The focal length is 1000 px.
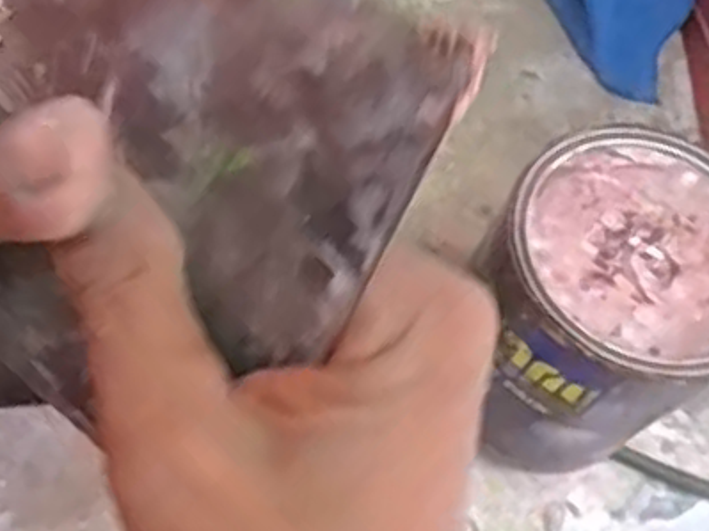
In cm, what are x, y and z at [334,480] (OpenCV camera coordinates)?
(-0.4, 4.0, 19.0)

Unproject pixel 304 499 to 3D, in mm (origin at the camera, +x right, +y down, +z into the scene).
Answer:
(-10, 44, 190)

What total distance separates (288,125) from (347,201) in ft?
0.058

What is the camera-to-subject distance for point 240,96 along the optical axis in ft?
0.604

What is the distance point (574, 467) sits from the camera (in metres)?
0.735

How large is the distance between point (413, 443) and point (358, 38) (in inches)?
3.01

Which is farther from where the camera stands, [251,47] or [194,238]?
[194,238]

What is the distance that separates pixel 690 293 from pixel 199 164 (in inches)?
18.07

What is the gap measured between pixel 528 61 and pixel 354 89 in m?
0.752

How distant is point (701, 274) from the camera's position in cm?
60.5

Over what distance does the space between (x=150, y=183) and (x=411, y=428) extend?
72 millimetres

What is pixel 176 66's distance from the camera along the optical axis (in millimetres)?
189

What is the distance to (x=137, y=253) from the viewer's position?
19.7 cm

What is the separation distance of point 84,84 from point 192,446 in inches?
2.99

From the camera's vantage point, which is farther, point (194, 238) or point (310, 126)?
point (194, 238)

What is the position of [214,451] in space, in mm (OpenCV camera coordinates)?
(-27, 35, 191)

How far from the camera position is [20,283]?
0.768 feet

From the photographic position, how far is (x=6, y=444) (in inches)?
27.36

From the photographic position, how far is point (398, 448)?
0.632 feet

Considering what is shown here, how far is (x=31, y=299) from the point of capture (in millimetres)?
236
